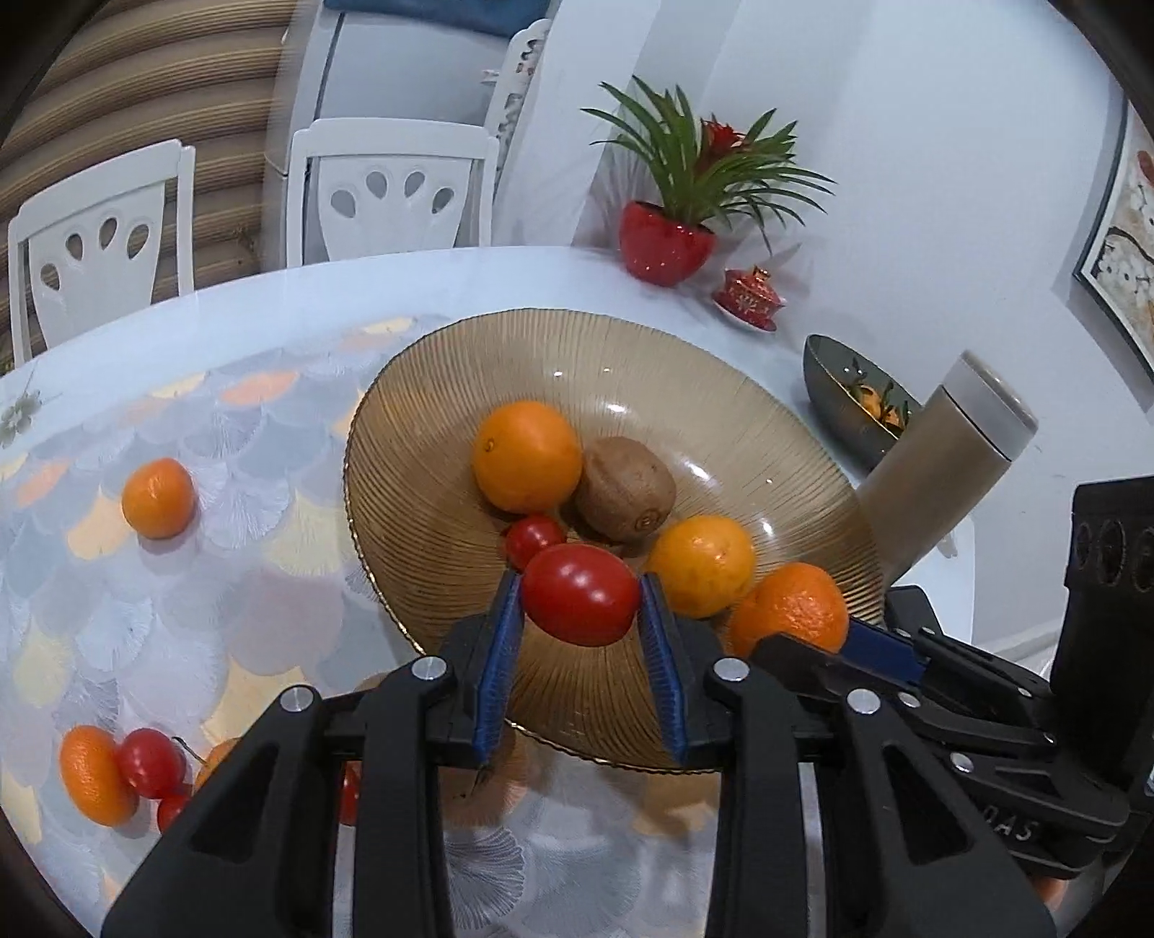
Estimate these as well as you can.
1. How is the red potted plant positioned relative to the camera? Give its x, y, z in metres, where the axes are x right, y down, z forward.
(0.185, -0.423, 0.493)
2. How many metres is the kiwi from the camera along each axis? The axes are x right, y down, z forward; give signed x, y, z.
(0.025, 0.009, 0.223)
